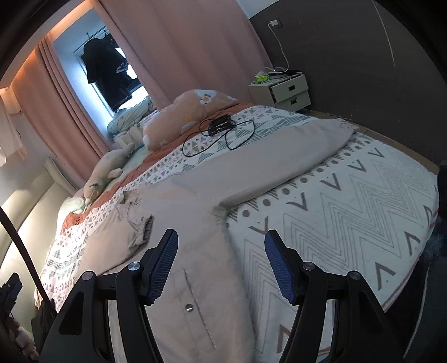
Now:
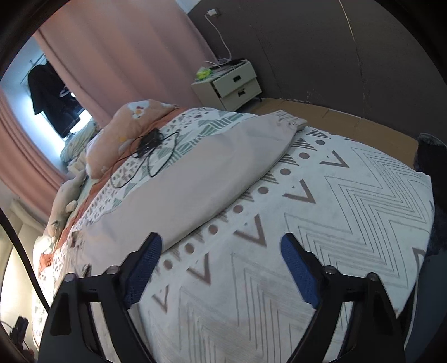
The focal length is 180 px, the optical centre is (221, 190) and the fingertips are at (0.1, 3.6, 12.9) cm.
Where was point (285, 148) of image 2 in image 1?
[346, 141]
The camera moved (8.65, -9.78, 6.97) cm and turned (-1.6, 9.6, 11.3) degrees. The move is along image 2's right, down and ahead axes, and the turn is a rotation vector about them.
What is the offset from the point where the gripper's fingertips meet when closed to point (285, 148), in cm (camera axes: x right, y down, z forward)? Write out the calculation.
Same point in image 1: (346, 141)
Lens distortion: too large to triangulate
Depth ≈ 29.9 cm
Right of the camera ≈ 11.3 cm
Down from the camera ≈ -7.5 cm
Offset = (right, down, depth) − fingertips = (11.3, -7.5, 29.9) − (0.1, 3.6, 12.9) = (11.2, -11.1, 17.0) cm
Is that point where the fingertips would close? no
